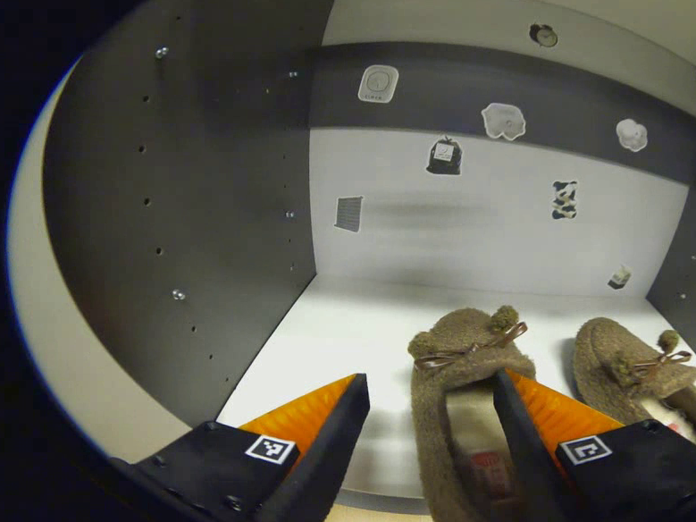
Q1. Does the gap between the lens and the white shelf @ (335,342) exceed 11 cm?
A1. yes

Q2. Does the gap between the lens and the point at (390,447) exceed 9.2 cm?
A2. yes

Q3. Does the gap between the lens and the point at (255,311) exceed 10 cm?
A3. yes

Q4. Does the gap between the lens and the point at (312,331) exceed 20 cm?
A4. yes

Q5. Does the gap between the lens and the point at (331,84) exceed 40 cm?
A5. no

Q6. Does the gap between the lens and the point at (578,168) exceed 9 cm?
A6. yes

